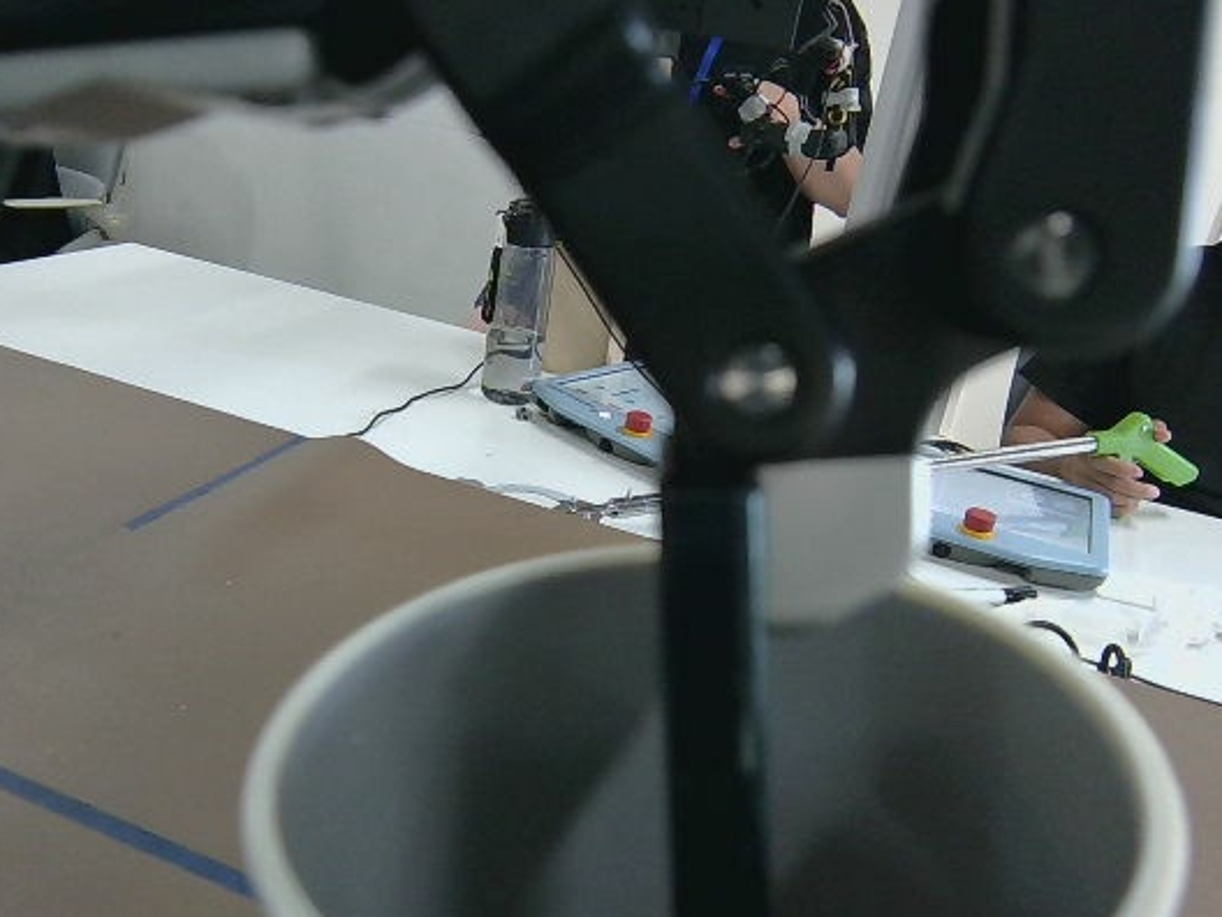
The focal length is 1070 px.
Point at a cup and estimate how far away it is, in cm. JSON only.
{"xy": [457, 783], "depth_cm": 14.1}
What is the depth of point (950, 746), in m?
0.133
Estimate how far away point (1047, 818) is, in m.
0.120
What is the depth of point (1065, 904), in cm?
11.4
